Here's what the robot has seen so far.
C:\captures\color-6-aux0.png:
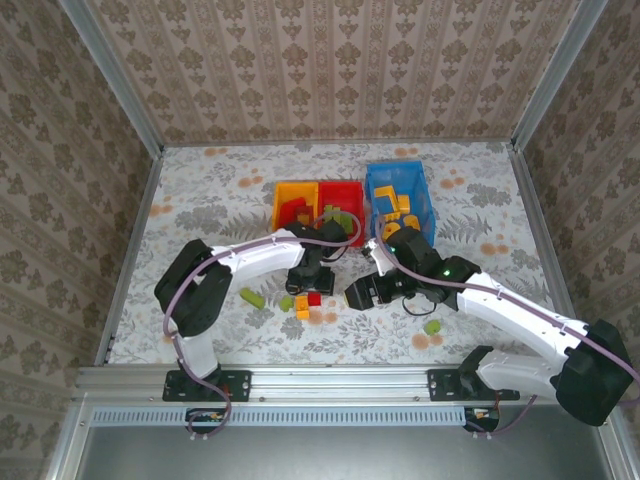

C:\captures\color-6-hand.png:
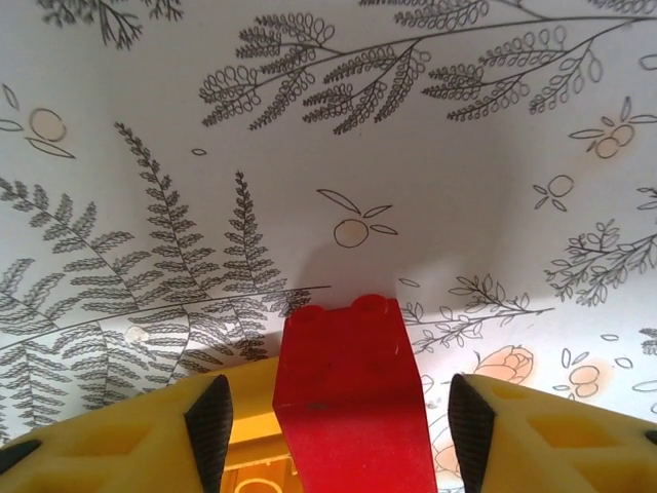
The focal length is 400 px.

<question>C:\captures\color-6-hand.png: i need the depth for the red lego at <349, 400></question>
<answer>8.2 cm</answer>
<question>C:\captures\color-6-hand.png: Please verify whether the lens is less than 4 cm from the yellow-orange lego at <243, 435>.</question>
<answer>no</answer>
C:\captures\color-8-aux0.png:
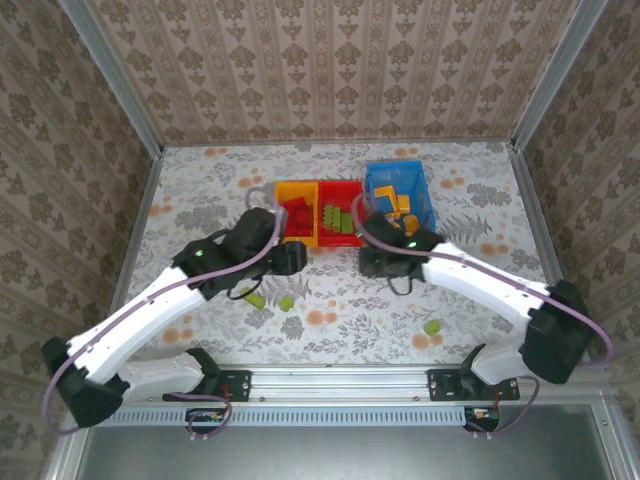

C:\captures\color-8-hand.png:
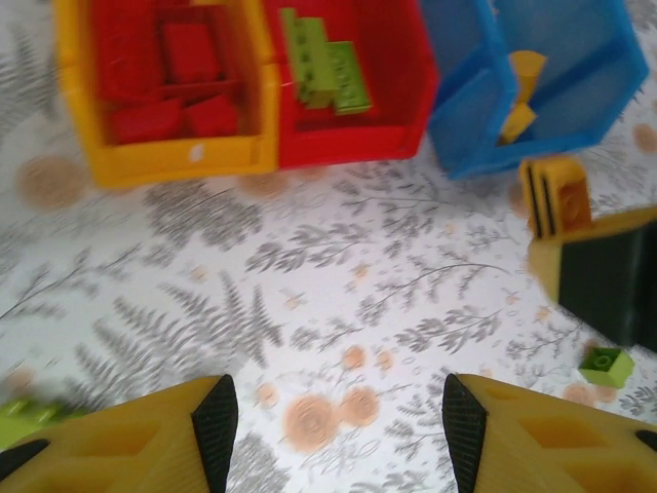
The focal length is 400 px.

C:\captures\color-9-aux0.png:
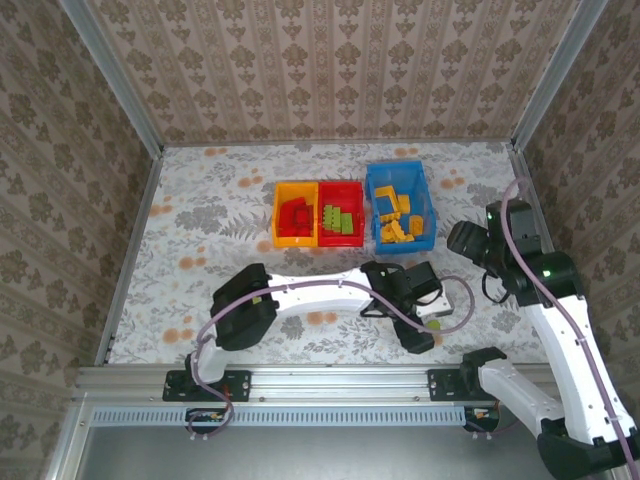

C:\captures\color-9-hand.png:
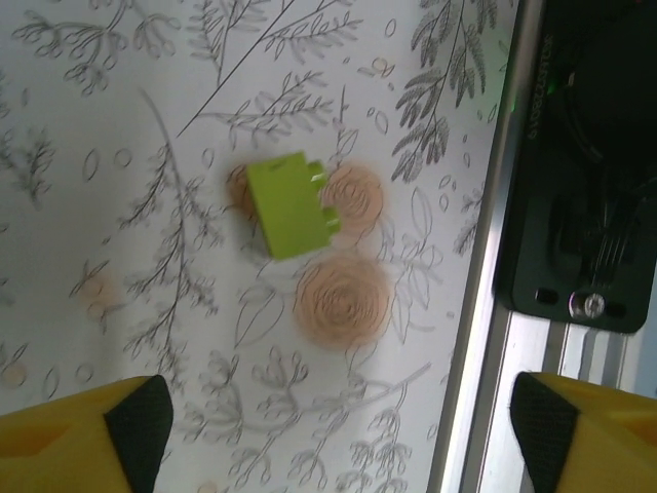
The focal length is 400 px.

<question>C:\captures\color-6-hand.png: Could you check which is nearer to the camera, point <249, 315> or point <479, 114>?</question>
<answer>point <479, 114></answer>
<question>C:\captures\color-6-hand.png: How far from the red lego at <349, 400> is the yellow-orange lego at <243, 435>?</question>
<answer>3.8 cm</answer>
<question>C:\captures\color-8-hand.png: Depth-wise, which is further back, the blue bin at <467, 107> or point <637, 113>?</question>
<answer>point <637, 113></answer>
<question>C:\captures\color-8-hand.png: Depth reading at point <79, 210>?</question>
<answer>27.6 cm</answer>
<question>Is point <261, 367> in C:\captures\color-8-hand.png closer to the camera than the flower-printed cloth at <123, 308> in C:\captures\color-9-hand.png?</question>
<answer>no</answer>
